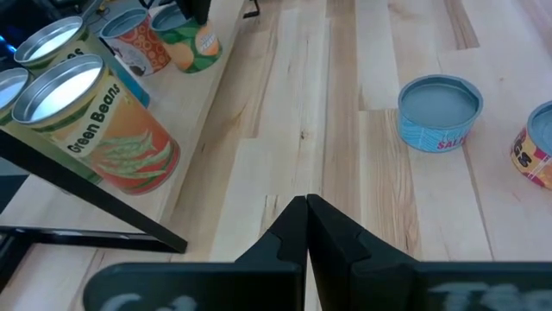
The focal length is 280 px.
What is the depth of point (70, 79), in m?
0.199
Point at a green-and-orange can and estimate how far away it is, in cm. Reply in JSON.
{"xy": [78, 106], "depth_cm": 17.8}
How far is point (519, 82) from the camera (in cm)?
26.4
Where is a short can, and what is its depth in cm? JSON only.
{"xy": [440, 98], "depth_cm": 24.6}
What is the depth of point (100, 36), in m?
0.327
